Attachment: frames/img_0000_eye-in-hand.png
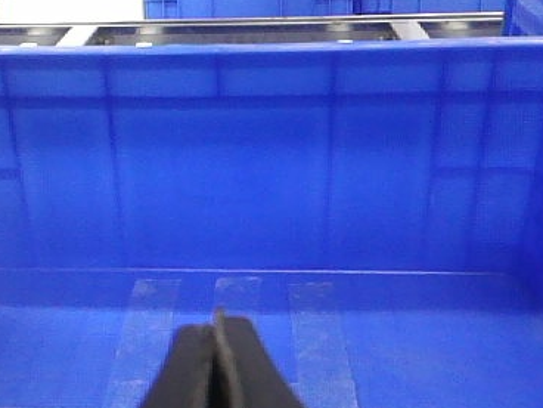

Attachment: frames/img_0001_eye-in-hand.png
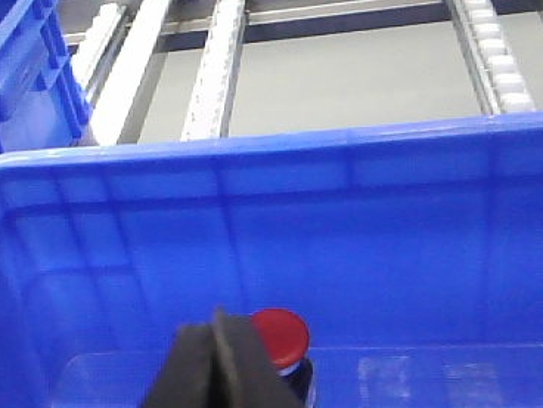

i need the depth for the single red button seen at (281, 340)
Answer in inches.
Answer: 15.2 inches
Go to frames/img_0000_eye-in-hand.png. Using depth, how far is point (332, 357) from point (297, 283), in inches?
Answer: 2.9 inches
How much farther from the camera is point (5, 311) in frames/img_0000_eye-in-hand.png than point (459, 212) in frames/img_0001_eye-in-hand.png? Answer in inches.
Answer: 2.5 inches
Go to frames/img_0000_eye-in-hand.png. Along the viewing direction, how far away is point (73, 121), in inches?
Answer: 17.7 inches
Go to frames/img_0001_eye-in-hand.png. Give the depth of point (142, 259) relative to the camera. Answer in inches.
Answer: 17.0 inches
